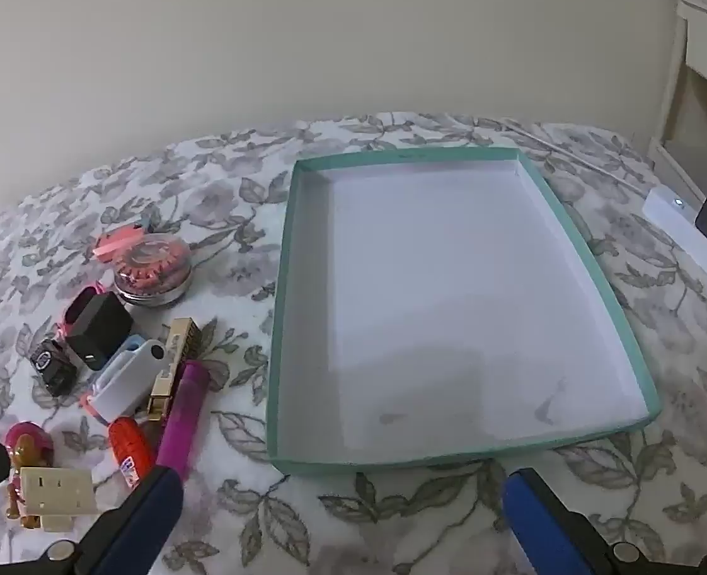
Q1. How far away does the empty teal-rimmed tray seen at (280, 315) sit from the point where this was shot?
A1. 0.255 metres

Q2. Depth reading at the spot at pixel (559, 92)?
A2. 0.465 metres

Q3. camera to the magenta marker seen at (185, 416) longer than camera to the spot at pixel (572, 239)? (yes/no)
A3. no

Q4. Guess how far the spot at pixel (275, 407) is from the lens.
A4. 0.205 metres

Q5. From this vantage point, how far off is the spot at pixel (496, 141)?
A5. 0.437 metres

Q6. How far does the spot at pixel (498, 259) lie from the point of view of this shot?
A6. 0.295 metres

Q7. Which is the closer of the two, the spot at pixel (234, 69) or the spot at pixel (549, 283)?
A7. the spot at pixel (549, 283)

